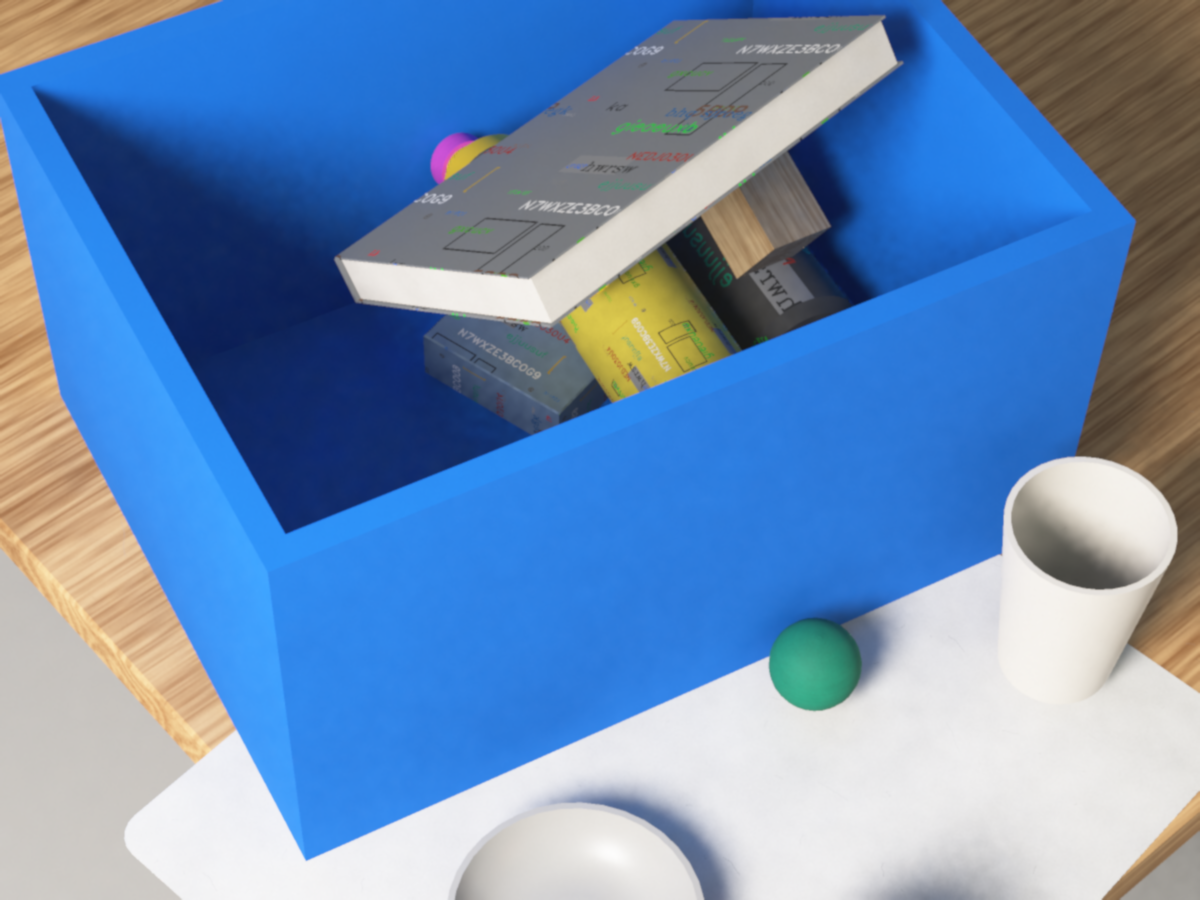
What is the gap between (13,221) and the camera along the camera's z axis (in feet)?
4.664

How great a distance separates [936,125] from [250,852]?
1.492ft

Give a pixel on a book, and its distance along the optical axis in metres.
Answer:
[616,167], 1.147 metres

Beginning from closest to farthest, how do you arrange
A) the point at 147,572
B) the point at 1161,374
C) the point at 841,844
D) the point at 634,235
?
the point at 634,235, the point at 841,844, the point at 147,572, the point at 1161,374

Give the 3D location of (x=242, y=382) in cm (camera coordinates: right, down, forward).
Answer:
(-18.0, -3.4, 135.2)

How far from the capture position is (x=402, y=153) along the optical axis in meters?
1.322

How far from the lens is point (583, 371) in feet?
4.339

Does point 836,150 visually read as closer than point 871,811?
No

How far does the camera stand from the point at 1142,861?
1200 millimetres

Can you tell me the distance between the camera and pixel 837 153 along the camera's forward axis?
4.410 feet

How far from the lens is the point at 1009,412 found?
47.34 inches

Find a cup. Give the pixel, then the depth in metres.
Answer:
(1084,548), 1.241 metres

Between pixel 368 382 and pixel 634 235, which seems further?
pixel 368 382

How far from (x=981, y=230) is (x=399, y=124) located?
11.34 inches

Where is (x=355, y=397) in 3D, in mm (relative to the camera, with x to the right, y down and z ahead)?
(-123, -26, 1348)

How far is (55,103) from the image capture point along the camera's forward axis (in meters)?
1.187

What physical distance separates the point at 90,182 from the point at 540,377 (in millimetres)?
239

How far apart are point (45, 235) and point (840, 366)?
36.6cm

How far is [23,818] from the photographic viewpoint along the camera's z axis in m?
2.035
